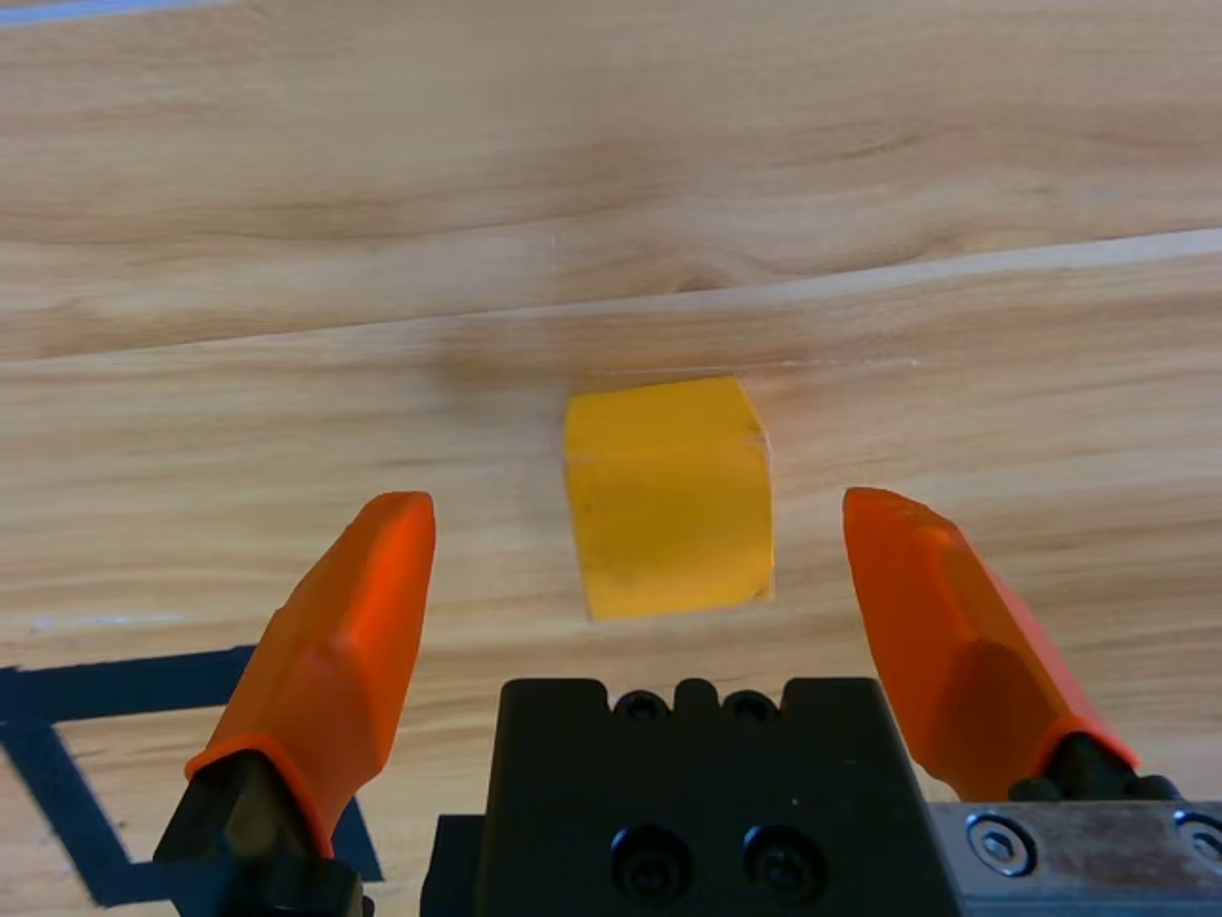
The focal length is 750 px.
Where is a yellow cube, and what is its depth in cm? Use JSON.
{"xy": [667, 495], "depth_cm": 14.6}
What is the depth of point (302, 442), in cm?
18.2
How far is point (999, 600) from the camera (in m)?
0.108
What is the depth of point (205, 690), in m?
0.216
